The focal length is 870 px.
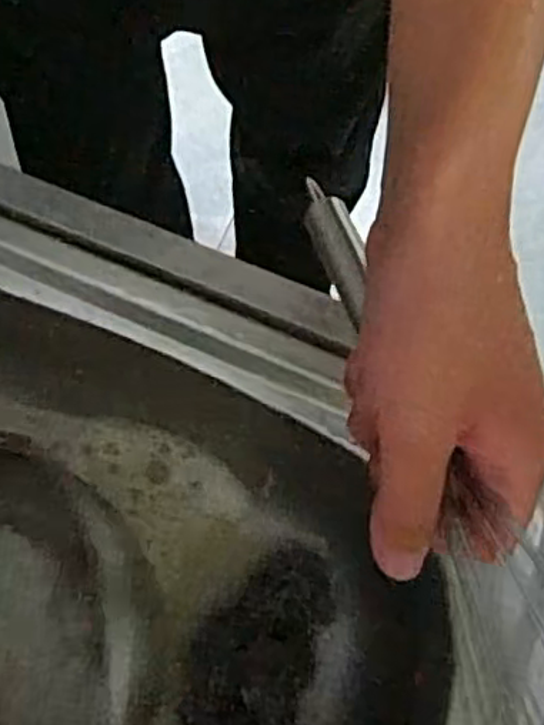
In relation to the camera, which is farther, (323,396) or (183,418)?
(183,418)

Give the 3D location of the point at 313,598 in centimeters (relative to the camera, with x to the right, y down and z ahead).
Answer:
(2.5, 14.1, 54.7)

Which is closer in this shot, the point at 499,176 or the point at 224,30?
the point at 499,176

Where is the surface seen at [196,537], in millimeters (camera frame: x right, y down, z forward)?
(-48, 110, 567)

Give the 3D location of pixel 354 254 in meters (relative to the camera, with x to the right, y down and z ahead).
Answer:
(0.034, -0.044, 0.356)

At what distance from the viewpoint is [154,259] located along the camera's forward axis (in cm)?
47.9

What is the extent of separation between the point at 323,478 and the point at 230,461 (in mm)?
62

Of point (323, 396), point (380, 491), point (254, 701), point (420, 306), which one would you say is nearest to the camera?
point (420, 306)

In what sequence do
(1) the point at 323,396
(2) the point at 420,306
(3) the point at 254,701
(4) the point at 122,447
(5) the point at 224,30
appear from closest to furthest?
(2) the point at 420,306
(1) the point at 323,396
(3) the point at 254,701
(4) the point at 122,447
(5) the point at 224,30

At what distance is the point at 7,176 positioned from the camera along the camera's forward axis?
48.2cm

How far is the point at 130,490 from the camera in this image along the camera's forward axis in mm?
575

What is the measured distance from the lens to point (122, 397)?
597 mm

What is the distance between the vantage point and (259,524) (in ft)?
1.867

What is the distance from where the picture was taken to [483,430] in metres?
0.284

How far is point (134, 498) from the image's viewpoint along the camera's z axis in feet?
1.883

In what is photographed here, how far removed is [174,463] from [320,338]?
0.167 m

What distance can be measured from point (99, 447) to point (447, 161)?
0.372 meters

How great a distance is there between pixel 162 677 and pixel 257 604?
69mm

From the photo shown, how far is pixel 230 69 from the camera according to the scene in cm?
73.9

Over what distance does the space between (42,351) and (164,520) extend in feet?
0.476

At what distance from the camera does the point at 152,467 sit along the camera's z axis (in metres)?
0.581

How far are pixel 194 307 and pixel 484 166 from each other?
234 mm

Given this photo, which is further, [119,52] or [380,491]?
[119,52]
